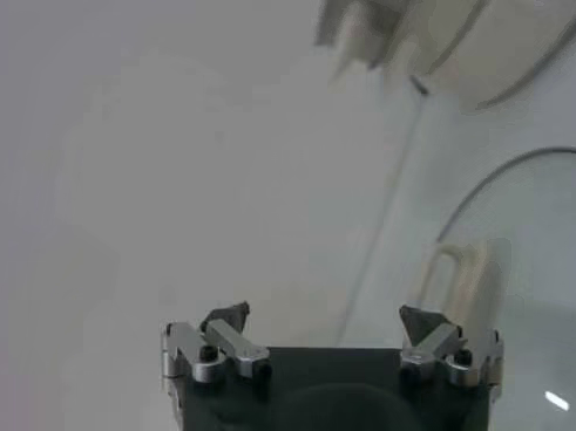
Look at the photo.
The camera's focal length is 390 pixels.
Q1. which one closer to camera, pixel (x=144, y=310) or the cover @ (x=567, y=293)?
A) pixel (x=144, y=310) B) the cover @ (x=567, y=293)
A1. B)

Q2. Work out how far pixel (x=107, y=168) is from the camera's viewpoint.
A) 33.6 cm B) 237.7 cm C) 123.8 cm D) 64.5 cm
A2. D)

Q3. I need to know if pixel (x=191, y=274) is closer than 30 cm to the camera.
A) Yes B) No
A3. B)

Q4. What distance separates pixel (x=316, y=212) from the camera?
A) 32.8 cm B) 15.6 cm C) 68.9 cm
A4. C)

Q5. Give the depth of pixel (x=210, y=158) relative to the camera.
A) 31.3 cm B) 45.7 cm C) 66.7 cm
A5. C)

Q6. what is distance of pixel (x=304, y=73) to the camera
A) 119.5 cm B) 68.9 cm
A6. B)

